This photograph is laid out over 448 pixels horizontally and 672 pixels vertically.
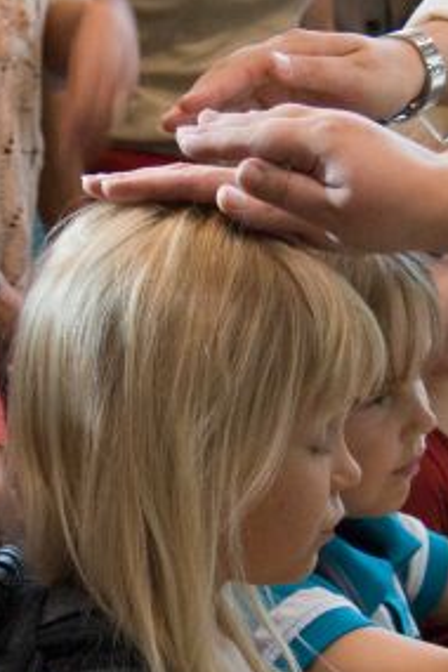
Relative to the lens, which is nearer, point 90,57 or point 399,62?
point 399,62

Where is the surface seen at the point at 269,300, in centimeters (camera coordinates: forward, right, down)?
(155, 3, -2)

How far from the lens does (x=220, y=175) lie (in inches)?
61.9

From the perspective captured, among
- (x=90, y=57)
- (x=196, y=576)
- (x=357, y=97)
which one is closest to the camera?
(x=196, y=576)

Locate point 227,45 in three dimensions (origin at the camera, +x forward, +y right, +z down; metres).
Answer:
(3.23, 0.00, -0.41)

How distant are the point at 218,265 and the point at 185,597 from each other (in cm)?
23

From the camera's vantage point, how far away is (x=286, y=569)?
1597 mm

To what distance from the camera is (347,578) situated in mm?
1896

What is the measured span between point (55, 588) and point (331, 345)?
0.25 metres

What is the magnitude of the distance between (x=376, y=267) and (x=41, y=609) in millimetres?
381

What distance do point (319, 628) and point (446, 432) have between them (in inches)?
29.3

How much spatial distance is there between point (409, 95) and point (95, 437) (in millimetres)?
459

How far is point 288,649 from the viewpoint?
161 cm

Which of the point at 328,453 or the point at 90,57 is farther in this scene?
the point at 90,57

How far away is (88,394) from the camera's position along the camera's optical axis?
5.07ft

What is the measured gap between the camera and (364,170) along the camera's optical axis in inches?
58.0

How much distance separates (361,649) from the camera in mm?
1729

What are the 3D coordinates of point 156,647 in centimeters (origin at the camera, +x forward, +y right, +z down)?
(149, -4, 21)

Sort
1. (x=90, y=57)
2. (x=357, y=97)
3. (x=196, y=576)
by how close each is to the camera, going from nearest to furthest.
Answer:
(x=196, y=576) < (x=357, y=97) < (x=90, y=57)

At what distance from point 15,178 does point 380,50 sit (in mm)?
1022

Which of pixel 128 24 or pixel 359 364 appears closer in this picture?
pixel 359 364

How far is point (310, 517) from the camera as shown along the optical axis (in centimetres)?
159

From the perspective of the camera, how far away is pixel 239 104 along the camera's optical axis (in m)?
1.74
